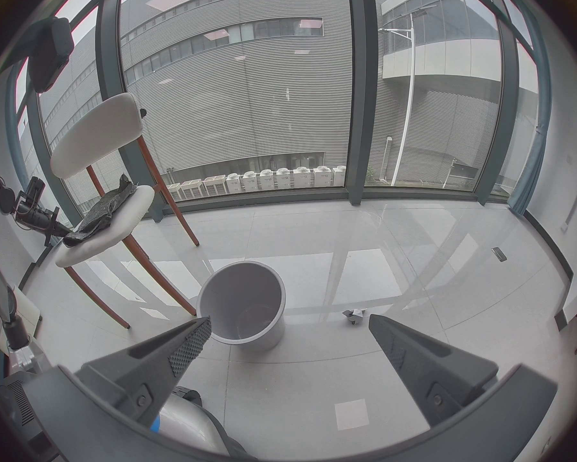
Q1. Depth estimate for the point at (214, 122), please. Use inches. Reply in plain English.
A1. 33.7 inches, roughly.

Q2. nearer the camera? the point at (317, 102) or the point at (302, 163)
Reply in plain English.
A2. It's the point at (317, 102).

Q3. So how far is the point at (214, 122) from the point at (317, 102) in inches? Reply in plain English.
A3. Roughly 24.6 inches in a straight line.

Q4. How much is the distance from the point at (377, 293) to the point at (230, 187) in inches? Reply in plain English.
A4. It comes to 43.0 inches.

